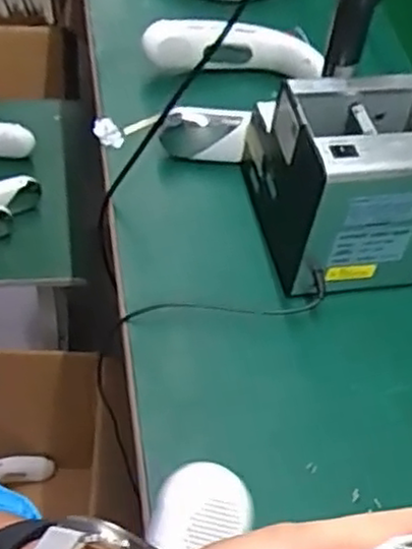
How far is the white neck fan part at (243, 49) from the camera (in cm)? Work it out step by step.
Edges: (142, 48), (322, 55)
Physical size ≈ 20.5 cm
Size in the image = √((322 - 142)² + (55 - 48)²) = 180 px
Focal length ≈ 730 px
Distance from the camera = focal length × physical size / size in the image = 730 × 20.5 / 180 = 83.1 cm
